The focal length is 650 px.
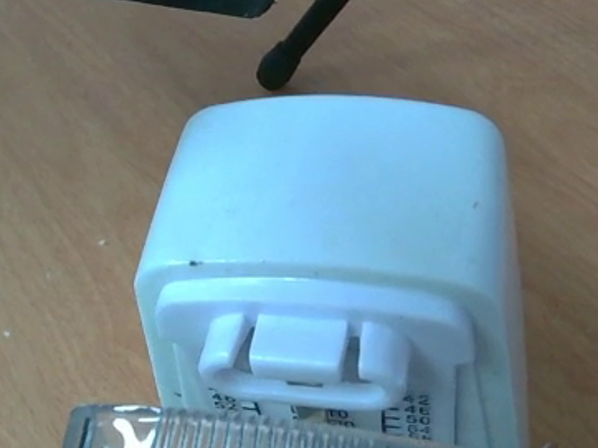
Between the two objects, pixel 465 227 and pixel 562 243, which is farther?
pixel 562 243

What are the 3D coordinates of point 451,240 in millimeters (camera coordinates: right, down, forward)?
(15, 2, 64)

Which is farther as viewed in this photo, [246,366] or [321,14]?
[321,14]

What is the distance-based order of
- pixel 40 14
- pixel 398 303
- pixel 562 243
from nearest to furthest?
1. pixel 398 303
2. pixel 562 243
3. pixel 40 14

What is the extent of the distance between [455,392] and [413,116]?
0.101 feet

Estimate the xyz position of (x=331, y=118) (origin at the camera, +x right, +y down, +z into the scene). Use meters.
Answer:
(0.004, -0.012, 0.073)

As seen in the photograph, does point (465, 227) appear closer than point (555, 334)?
Yes

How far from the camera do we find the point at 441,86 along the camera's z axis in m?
0.354

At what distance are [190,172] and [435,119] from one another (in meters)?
0.027

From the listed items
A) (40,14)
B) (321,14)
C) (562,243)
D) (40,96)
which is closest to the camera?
(562,243)

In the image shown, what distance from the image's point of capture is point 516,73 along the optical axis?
1.158ft

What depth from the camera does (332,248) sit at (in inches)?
2.51

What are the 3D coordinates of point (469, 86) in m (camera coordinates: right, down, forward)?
(0.092, -0.073, 0.351)

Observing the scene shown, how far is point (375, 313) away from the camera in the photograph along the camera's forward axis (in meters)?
0.062

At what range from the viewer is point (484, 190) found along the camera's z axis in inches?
2.64

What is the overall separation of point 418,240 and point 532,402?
0.689ft

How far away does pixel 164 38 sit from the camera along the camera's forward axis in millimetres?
413

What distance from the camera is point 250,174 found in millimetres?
71

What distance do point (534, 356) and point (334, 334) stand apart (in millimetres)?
218

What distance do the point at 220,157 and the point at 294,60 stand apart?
29.0 centimetres

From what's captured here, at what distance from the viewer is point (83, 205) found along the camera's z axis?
0.341 meters

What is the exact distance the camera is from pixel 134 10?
1.427 ft

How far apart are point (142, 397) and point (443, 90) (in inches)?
8.65
